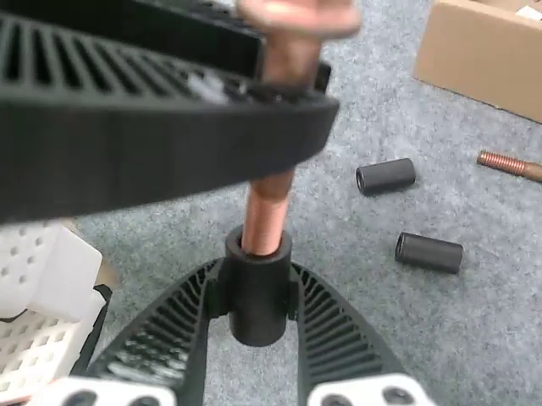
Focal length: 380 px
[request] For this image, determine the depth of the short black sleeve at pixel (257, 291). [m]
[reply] 0.11 meters
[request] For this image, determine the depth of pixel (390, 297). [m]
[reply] 0.22 meters
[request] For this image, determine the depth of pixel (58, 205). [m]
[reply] 0.05 meters
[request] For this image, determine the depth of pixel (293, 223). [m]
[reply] 0.24 meters
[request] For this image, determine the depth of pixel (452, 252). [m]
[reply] 0.21 meters
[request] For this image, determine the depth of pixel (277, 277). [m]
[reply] 0.11 meters
